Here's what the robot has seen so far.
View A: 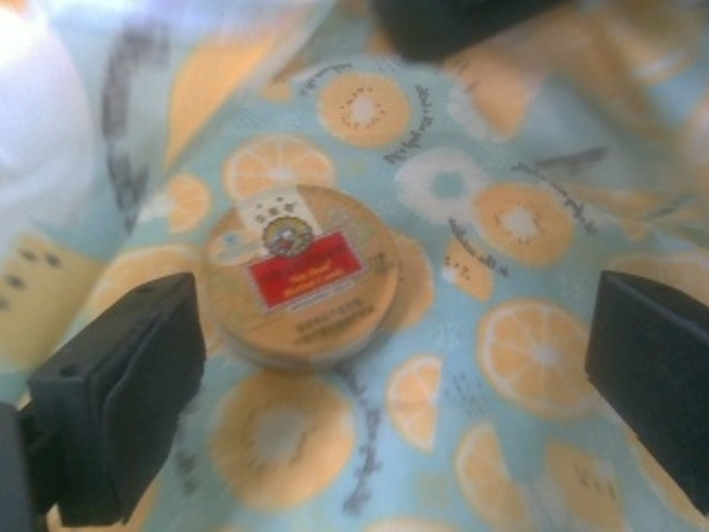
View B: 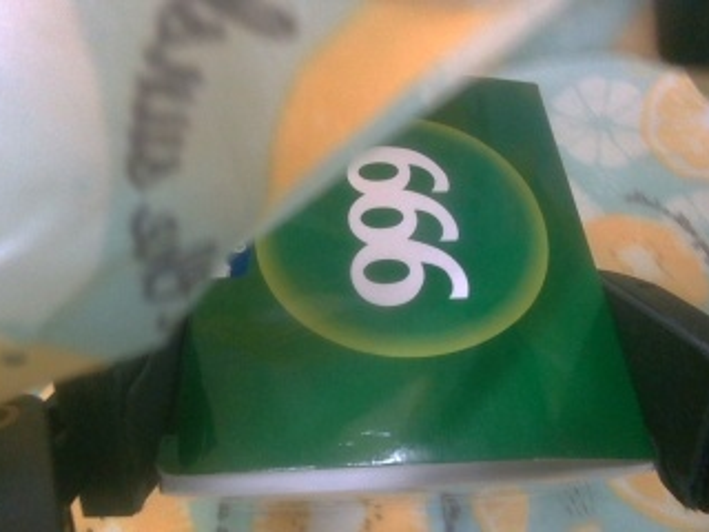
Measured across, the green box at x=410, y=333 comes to 6.9 centimetres.
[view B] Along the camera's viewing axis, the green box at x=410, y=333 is 7.8 centimetres out.
